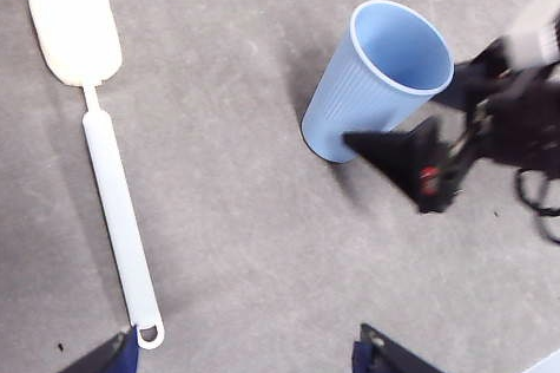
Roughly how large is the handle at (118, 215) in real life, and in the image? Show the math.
Real size: about 16.8 cm
Endpoints: (92, 109), (152, 348)
Size in pixels = sqrt((152 - 92)^2 + (348 - 109)^2) = 246 px
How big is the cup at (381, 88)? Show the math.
Real size: about 12.3 cm
Endpoints: (346, 161), (418, 13)
Size in pixels = sqrt((418 - 346)^2 + (161 - 13)^2) = 165 px
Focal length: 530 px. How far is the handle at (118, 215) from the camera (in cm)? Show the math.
Depth = focal length * real size / size in pixels = 530 * 16.8 / 246 = 36.2 cm
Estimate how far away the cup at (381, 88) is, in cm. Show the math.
Depth = focal length * real size / size in pixels = 530 * 12.3 / 165 = 39.5 cm
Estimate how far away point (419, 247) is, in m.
0.454
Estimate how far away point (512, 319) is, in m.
0.457
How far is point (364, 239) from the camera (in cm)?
43.8
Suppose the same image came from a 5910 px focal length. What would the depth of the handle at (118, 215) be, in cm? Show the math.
Depth = focal length * real size / size in pixels = 5910 * 16.8 / 246 = 403.6 cm
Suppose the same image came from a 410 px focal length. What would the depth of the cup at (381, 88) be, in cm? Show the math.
Depth = focal length * real size / size in pixels = 410 * 12.3 / 165 = 30.6 cm
